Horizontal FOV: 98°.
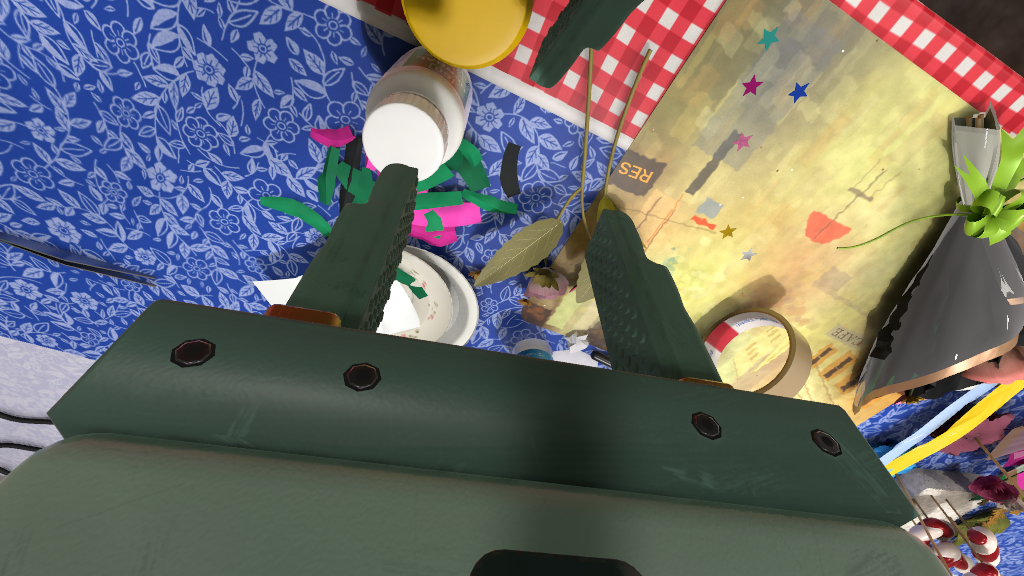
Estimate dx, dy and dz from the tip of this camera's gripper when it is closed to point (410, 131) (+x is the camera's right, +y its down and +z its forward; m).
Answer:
(-0.044, -0.046, 0.049)

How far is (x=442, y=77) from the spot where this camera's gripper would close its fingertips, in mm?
112

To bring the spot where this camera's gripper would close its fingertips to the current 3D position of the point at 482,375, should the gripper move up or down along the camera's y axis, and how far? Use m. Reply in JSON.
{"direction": "down", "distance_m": 0.038}

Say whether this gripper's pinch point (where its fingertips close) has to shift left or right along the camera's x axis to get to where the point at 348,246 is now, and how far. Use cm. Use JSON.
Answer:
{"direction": "left", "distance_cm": 3.5}

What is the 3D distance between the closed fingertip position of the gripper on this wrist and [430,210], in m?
0.20

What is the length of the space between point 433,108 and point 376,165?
3.8 centimetres

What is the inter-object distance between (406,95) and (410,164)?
3.1 cm

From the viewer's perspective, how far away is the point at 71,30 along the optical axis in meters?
0.26

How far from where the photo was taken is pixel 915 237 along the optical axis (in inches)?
13.84

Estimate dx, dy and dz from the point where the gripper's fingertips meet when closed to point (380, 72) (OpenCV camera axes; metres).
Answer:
(-0.081, -0.110, 0.128)

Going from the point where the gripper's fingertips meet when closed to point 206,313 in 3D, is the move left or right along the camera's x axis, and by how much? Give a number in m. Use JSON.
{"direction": "left", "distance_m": 0.040}

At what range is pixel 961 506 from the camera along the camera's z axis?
1.863 ft

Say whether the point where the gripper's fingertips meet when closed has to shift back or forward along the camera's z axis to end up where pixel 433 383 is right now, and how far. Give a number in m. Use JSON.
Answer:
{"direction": "back", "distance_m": 0.090}

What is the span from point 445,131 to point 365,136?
3.7cm

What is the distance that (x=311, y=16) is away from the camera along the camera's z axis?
26.0 centimetres

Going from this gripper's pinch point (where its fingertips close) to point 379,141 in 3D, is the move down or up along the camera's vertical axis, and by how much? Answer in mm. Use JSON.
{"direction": "up", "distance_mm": 42}

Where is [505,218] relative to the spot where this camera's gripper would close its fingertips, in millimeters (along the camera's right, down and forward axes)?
(-3, -29, 192)

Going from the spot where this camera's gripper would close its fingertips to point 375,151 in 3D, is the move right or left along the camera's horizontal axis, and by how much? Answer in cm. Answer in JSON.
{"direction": "left", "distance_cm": 6.2}

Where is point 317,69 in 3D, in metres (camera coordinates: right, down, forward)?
(-0.122, -0.137, 0.278)

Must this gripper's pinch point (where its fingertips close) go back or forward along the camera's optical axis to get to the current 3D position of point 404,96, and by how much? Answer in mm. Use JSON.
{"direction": "forward", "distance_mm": 50}
